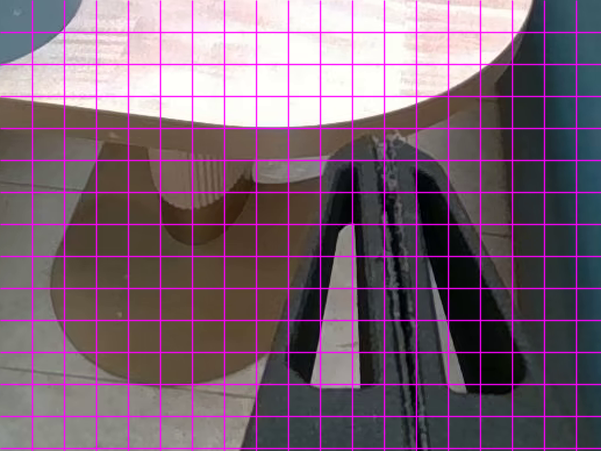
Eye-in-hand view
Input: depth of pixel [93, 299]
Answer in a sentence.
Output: Relative to the camera, pixel [93, 299] sits at a depth of 1114 millimetres.
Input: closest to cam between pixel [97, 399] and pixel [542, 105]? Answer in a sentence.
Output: Of pixel [97, 399] and pixel [542, 105], the one in front from the camera's view is pixel [542, 105].
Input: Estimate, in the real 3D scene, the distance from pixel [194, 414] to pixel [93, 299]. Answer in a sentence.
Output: Between pixel [194, 414] and pixel [93, 299], the distance is 237 millimetres.
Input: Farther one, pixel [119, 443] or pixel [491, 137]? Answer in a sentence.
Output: Between pixel [119, 443] and pixel [491, 137], the greater distance from the camera belongs to pixel [491, 137].
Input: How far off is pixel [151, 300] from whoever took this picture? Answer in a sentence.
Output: The camera is separated from pixel [151, 300] by 1115 millimetres.
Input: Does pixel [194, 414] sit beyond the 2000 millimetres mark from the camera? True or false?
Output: false
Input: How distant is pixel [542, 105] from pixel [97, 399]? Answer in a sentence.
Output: The Euclidean distance from pixel [97, 399] to pixel [542, 105] measures 691 millimetres.
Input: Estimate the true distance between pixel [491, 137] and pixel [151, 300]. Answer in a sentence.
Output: Going straight from pixel [491, 137] to pixel [151, 300] covers 655 millimetres.
